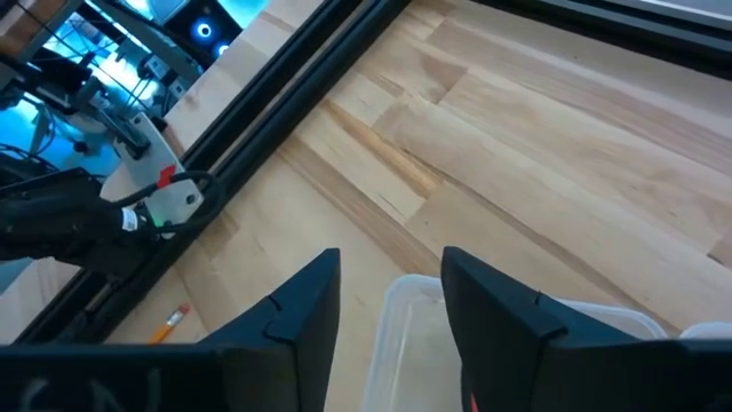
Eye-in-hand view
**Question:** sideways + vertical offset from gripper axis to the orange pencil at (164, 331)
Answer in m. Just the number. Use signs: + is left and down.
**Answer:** +0.181, +0.155

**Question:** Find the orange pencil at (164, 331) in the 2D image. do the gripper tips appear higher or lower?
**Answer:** higher

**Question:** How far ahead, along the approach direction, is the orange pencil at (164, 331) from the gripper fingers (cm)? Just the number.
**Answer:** 16.2

